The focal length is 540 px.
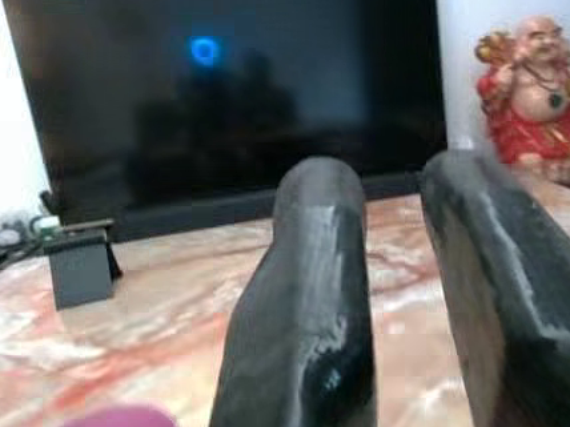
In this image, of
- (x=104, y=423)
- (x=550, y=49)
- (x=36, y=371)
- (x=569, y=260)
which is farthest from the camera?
(x=550, y=49)

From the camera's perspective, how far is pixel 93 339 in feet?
1.770

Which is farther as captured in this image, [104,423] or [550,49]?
[550,49]

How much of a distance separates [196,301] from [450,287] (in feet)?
1.713

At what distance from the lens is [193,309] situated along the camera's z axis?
1.857 feet

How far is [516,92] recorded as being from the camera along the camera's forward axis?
4.396 feet

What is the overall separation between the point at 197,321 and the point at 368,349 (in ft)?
1.586

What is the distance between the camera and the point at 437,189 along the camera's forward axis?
9.2cm

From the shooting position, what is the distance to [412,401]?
0.348 meters

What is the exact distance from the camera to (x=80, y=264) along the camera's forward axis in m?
0.643

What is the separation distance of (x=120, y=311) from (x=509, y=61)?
1176 mm

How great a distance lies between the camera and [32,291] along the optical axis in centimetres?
71.7

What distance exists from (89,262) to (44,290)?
0.113 m

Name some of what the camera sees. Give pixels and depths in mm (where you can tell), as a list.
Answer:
- dark television [236, 72]
- red-robed figurine [536, 101]: 1325 mm

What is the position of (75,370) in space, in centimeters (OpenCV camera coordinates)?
(-18.0, 13.6, 48.6)

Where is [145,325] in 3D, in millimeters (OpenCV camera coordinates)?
(-137, 111, 552)

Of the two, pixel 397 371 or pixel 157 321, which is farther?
pixel 157 321

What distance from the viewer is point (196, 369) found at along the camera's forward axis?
448 mm
